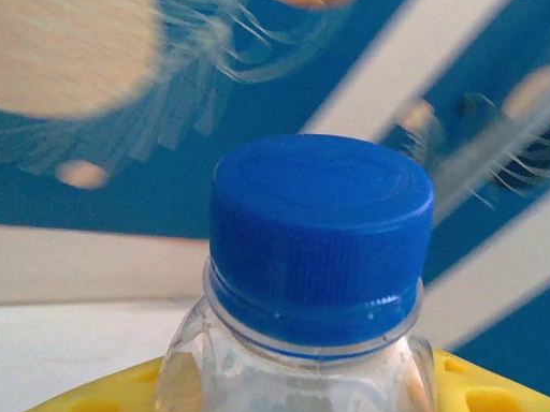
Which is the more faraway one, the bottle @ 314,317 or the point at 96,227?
Farther: the point at 96,227
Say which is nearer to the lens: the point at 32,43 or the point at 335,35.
That's the point at 32,43.
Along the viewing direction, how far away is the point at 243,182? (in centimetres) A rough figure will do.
That's 7 cm.
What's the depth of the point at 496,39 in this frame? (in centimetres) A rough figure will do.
I'd say 55 cm.
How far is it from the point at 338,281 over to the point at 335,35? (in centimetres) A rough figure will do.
43 cm or so.
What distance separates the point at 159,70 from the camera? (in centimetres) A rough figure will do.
Close to 39 cm.
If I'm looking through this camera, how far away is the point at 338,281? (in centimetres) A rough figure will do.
It's 6 cm away.
